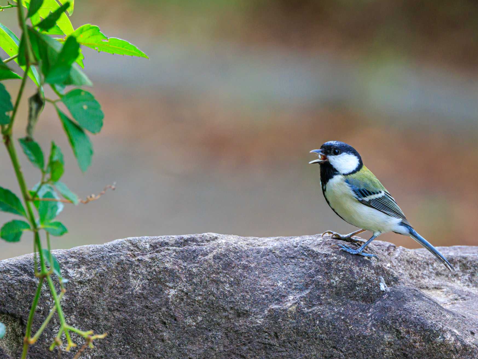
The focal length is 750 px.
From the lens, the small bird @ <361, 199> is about 55.3cm away.
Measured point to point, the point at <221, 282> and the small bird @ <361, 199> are 13.2cm apart.
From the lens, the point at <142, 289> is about 47.0cm away.
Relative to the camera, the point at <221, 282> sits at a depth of 48.1cm.
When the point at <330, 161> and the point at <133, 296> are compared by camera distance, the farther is the point at <330, 161>.
